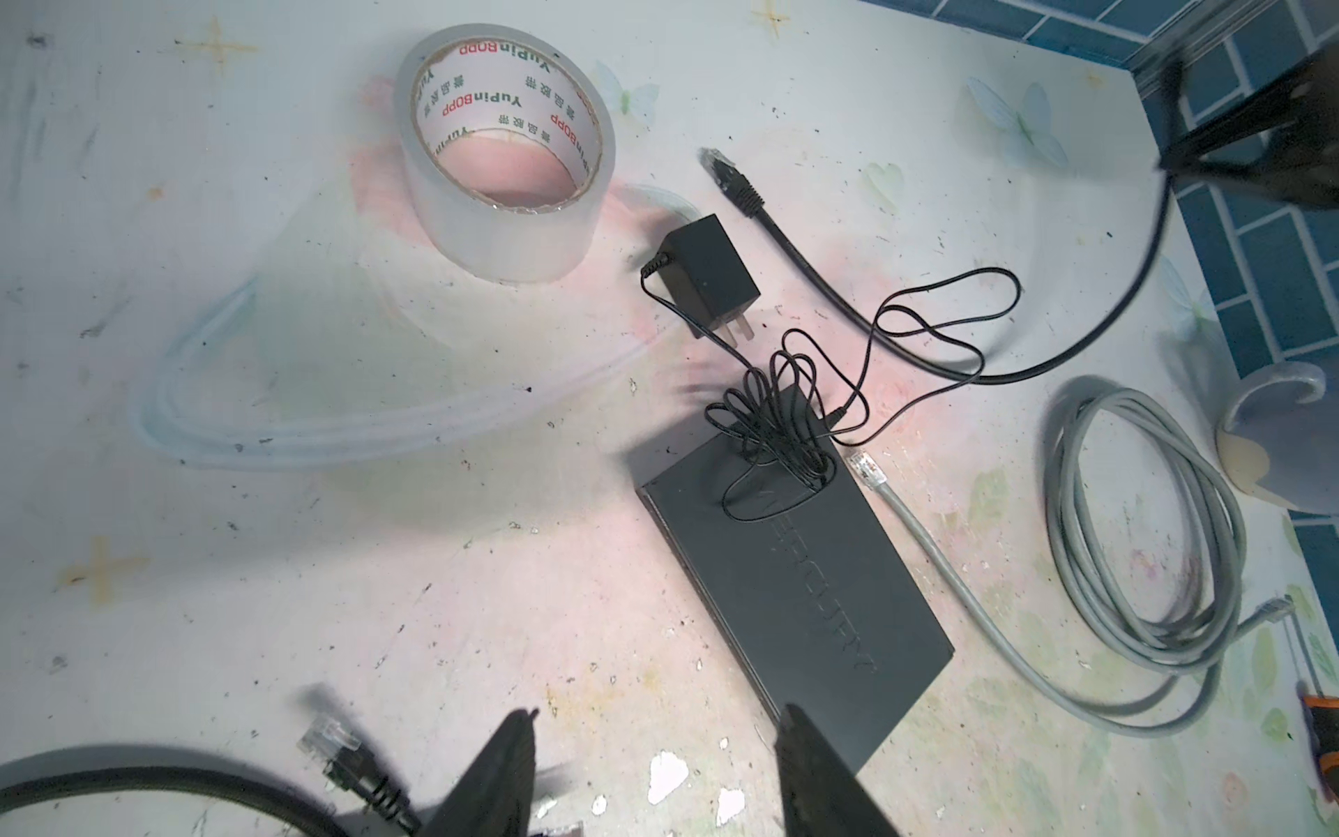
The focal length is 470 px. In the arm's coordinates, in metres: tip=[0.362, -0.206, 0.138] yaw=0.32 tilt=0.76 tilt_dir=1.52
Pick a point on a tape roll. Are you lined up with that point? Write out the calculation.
Tape roll: pixel (508, 159)
Spot straight below the gripper: (553, 644)
Error right in the image ~ -0.035 m
Error up in the image ~ 0.229 m
Image right, in the arm's axes = (cos(yaw), sin(yaw)) = (cos(0.32), sin(0.32)) = (0.949, 0.315)
Image up, in the arm's axes = (-sin(yaw), cos(yaw)) = (-0.315, 0.949)
Move = error right * image right + error up * image up = -0.035 * (0.949, 0.315) + 0.229 * (-0.315, 0.949) = (-0.105, 0.206) m
Goal = tip + move = (0.362, -0.206) + (-0.105, 0.206) = (0.257, 0.000) m
Distance to move = sqrt((-0.105)**2 + 0.206**2) = 0.231 m
Lined up (within 0.02 m)? 0.231 >= 0.02, so no
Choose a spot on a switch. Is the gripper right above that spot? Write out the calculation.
Switch: pixel (797, 579)
Spot straight below the gripper: (553, 644)
Error right in the image ~ 0.113 m
Error up in the image ~ 0.025 m
Image right, in the arm's axes = (cos(yaw), sin(yaw)) = (cos(0.32), sin(0.32)) = (0.949, 0.315)
Image up, in the arm's axes = (-sin(yaw), cos(yaw)) = (-0.315, 0.949)
Move = error right * image right + error up * image up = 0.113 * (0.949, 0.315) + 0.025 * (-0.315, 0.949) = (0.099, 0.059) m
Goal = tip + move = (0.362, -0.206) + (0.099, 0.059) = (0.461, -0.147) m
Distance to move = sqrt(0.099**2 + 0.059**2) = 0.115 m
Lined up (within 0.02 m)? 0.115 >= 0.02, so no
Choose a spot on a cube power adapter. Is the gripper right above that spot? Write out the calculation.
Cube power adapter: pixel (706, 276)
Spot straight below the gripper: (553, 644)
Error right in the image ~ 0.068 m
Error up in the image ~ 0.169 m
Image right, in the arm's axes = (cos(yaw), sin(yaw)) = (cos(0.32), sin(0.32)) = (0.949, 0.315)
Image up, in the arm's axes = (-sin(yaw), cos(yaw)) = (-0.315, 0.949)
Move = error right * image right + error up * image up = 0.068 * (0.949, 0.315) + 0.169 * (-0.315, 0.949) = (0.011, 0.182) m
Goal = tip + move = (0.362, -0.206) + (0.011, 0.182) = (0.373, -0.024) m
Distance to move = sqrt(0.011**2 + 0.182**2) = 0.182 m
Lined up (within 0.02 m)? 0.182 >= 0.02, so no
